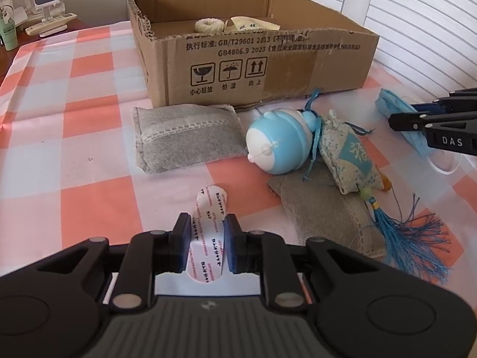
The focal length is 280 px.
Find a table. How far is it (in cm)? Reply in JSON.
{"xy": [63, 136], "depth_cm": 21.8}
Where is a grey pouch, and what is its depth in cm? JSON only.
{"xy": [187, 137], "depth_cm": 20.0}
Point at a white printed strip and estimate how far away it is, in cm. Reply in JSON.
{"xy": [209, 232], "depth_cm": 16.0}
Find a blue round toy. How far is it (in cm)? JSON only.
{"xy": [276, 143], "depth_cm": 17.5}
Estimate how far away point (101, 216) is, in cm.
16.9
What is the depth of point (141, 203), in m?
0.180
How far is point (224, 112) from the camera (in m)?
0.223
